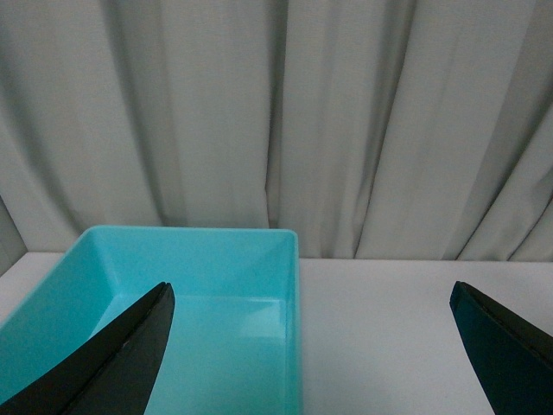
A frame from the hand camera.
how much further does the gripper need to advance to be level with the turquoise bin at pixel (x=233, y=356)
[metres] Answer: 0.165 meters
Q: in the gripper frame, how should the end effector translate to align with the turquoise bin at pixel (x=233, y=356) in metres? Answer: 0.054 meters left and 0.250 meters down
